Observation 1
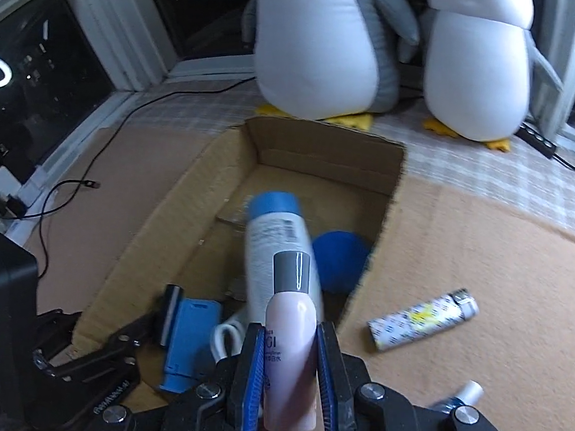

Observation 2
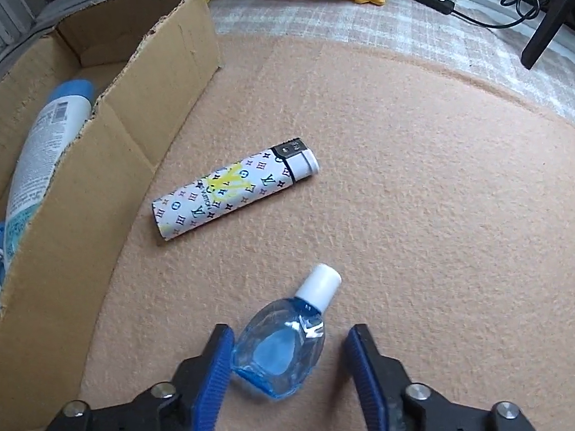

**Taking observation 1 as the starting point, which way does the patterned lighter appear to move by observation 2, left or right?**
left

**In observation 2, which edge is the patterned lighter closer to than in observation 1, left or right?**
left

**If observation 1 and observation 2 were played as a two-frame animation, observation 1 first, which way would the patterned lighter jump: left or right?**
left

